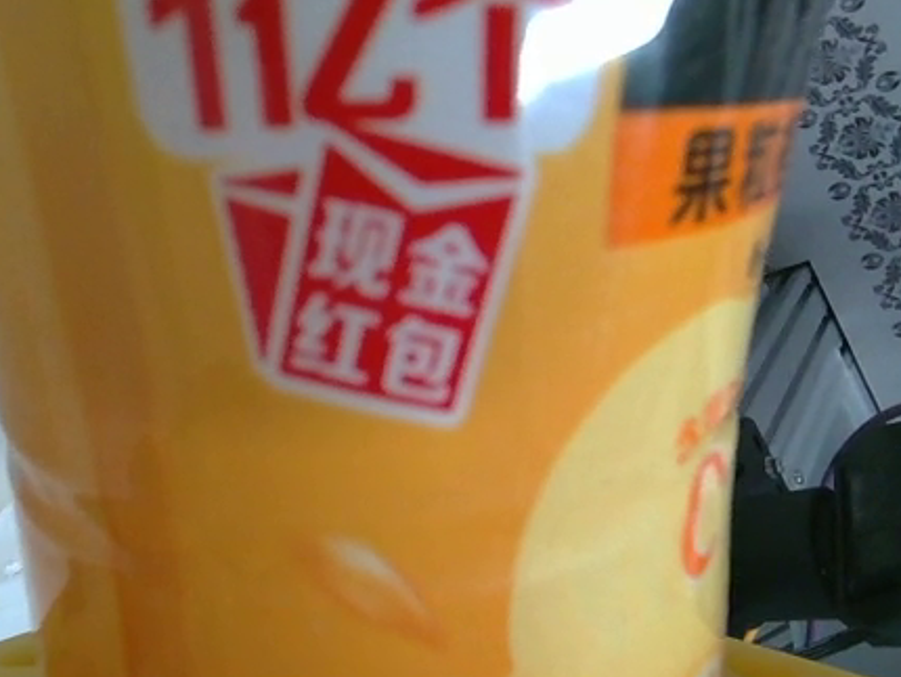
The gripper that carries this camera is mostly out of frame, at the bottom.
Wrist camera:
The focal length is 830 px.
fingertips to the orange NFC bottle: 2.5 in
